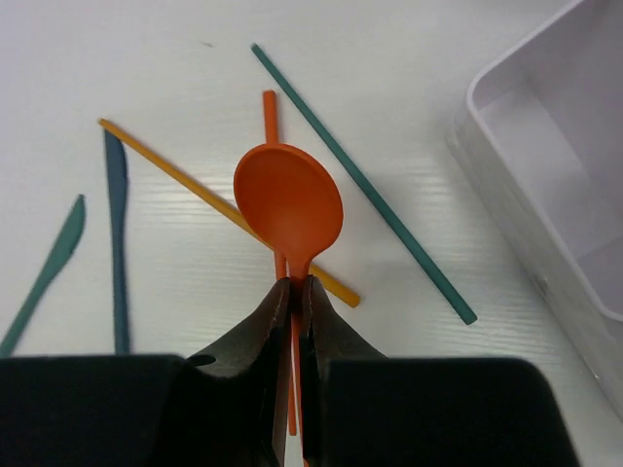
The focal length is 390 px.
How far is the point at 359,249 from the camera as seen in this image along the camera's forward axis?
0.21 meters

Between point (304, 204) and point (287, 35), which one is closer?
point (304, 204)

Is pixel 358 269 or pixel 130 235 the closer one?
pixel 358 269

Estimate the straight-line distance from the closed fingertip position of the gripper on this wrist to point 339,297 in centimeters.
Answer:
6.5

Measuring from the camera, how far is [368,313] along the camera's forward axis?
0.698 feet

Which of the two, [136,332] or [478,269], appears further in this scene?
[136,332]

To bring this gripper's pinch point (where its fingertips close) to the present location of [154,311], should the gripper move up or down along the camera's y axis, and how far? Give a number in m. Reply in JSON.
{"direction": "down", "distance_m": 0.028}

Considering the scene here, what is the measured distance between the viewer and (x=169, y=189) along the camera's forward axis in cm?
23.2

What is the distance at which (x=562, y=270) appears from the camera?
13.7cm

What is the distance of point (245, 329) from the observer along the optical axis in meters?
0.09

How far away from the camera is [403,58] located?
0.20 m

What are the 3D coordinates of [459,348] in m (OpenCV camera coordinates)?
(0.078, 0.060, 0.204)

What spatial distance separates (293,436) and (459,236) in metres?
0.17

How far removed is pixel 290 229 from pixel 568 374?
0.17m

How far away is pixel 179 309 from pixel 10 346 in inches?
5.27

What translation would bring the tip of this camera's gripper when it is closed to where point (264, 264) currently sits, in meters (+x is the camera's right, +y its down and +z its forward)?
(-0.023, -0.003, 0.074)

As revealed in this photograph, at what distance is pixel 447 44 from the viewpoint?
196 mm

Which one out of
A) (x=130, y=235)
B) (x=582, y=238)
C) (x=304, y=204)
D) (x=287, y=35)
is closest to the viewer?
(x=304, y=204)

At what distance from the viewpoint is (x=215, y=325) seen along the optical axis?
0.23 metres

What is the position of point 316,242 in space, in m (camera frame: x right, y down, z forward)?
(0.001, 0.002, 0.139)

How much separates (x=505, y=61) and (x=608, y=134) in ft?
0.24

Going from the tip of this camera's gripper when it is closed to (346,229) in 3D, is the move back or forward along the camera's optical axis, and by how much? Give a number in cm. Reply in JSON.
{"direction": "forward", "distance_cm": 6.3}

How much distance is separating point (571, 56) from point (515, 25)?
59mm

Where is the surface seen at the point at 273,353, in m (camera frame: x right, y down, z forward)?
(-0.008, 0.024, 0.079)

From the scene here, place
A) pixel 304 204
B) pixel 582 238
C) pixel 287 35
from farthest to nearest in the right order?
pixel 287 35
pixel 582 238
pixel 304 204

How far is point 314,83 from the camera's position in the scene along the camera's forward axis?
8.29 inches

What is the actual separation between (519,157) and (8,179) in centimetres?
31.3
